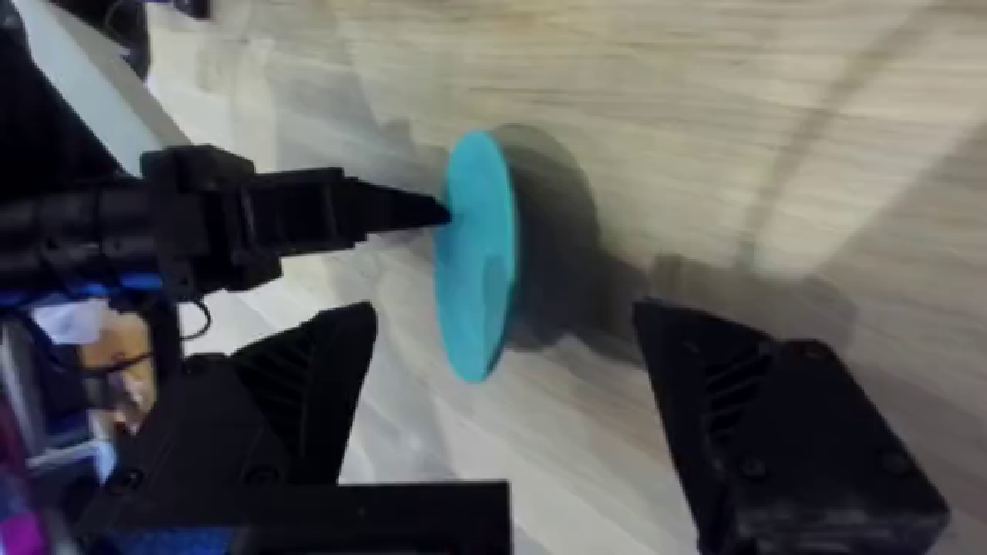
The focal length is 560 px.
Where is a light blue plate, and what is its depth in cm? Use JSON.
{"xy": [478, 239], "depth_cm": 25.9}
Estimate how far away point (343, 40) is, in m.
0.344
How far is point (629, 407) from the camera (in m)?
0.250
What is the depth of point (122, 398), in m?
1.276
